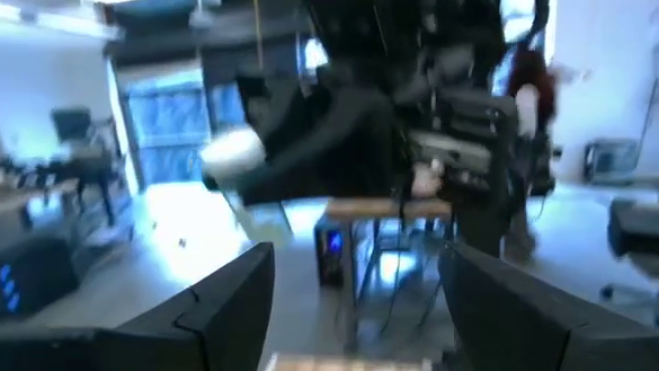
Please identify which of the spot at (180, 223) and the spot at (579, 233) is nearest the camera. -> the spot at (579, 233)
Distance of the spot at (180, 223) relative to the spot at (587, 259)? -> about 4.13 meters
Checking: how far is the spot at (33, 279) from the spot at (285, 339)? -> about 2.02 meters
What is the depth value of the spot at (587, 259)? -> about 2.69 meters
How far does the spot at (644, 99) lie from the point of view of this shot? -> about 3.71 meters
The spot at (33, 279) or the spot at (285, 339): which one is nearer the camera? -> the spot at (285, 339)
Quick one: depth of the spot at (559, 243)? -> about 3.00 meters
